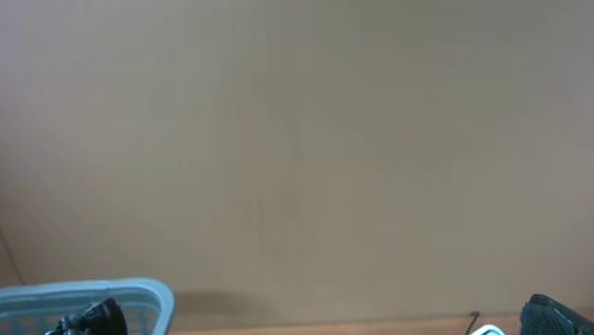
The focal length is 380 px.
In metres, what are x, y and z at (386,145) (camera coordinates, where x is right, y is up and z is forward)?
(0.151, 0.037, 0.631)

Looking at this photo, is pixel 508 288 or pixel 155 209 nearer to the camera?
pixel 155 209

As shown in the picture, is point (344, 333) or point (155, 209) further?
point (344, 333)

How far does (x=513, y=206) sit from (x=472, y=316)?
0.922ft

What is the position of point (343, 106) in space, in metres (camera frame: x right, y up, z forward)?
(0.075, 0.096, 0.606)

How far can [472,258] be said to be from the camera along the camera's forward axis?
2.372 ft

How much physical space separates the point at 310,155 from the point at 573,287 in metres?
0.631

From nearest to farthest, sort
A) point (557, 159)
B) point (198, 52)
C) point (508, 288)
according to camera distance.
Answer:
1. point (198, 52)
2. point (557, 159)
3. point (508, 288)

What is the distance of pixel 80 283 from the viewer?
0.553 meters

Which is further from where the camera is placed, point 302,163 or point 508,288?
point 508,288

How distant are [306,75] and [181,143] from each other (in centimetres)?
23.5

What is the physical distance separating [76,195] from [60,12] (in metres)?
0.300

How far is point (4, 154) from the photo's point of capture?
662mm

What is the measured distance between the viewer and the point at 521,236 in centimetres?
69.9

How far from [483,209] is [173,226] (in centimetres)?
57.1

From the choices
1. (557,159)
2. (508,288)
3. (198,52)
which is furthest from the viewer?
(508,288)

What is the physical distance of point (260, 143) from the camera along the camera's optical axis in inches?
25.13

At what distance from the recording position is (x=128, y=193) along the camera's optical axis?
685mm

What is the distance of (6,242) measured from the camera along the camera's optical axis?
73.9cm

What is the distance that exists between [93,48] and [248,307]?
546 millimetres

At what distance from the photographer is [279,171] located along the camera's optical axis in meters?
0.657

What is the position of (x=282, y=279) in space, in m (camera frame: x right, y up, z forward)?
(-0.028, -0.223, 0.758)

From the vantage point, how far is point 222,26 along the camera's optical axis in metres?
0.565
